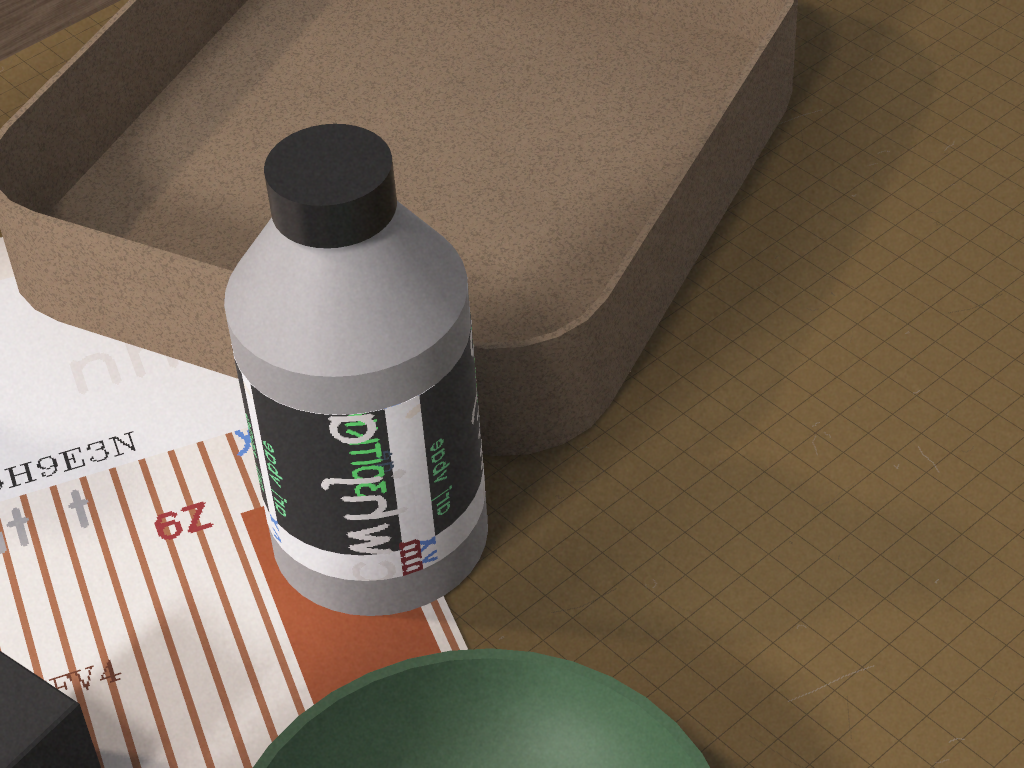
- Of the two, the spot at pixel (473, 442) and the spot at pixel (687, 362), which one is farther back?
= spot at pixel (687, 362)
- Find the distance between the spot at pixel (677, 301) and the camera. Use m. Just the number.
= 0.631
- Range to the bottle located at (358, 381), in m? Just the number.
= 0.485
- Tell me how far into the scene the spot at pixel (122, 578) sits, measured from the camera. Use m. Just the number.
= 0.561
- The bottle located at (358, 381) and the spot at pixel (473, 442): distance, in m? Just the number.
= 0.055
